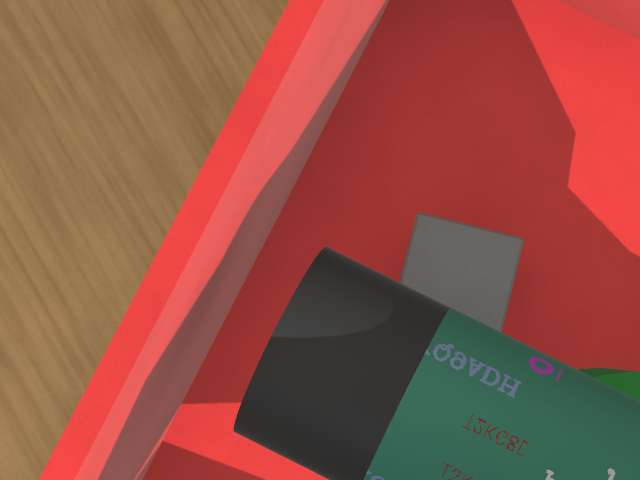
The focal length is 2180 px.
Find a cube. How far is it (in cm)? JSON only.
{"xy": [463, 267], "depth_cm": 68.8}
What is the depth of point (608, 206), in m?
0.727
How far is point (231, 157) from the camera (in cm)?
55.9
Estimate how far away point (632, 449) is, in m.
0.597
